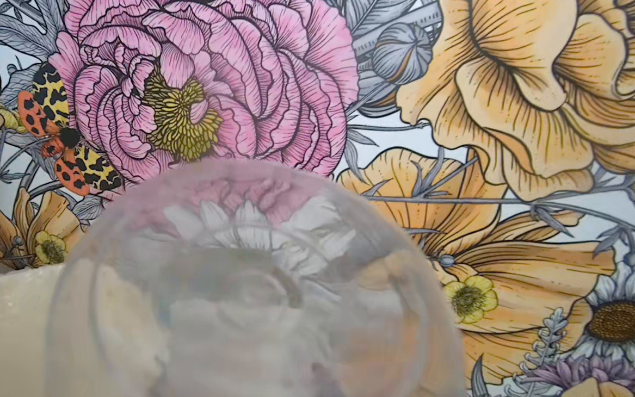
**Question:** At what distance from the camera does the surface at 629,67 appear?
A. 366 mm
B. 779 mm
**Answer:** A. 366 mm

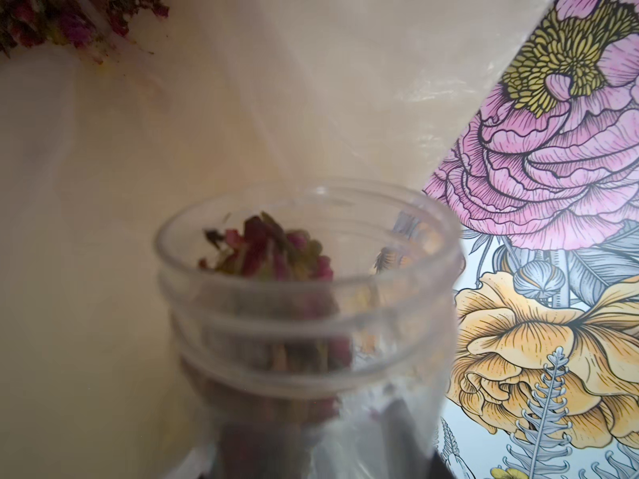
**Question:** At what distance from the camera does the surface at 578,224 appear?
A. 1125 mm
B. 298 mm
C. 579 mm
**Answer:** B. 298 mm

